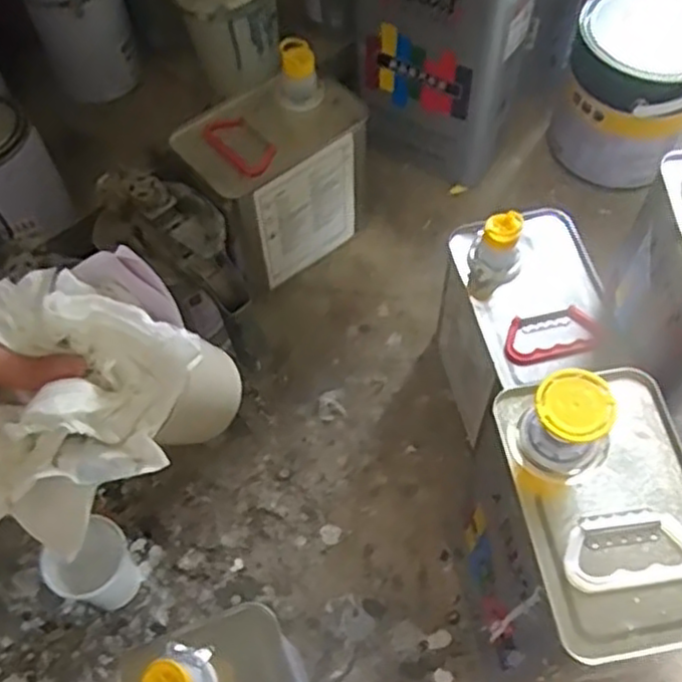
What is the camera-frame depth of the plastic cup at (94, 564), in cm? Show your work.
Opposite edges: (48, 587), (124, 534)
Physical span parallel to the image plane ≈ 8.1 cm
Apparent span = √((124 - 48)² + (587 - 534)²) = 93 px
Focal length ≈ 730 px
Depth = focal length · physical span / apparent span = 730 · 8.1 / 93 = 63.6 cm
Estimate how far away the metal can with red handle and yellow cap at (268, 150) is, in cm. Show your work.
Opposite edges: (238, 95), (339, 247)
Physical span parallel to the image plane ≈ 19.3 cm
Apparent span = √((339 - 238)² + (247 - 95)²) = 182 px
Depth = focal length · physical span / apparent span = 730 · 19.3 / 182 = 77.4 cm
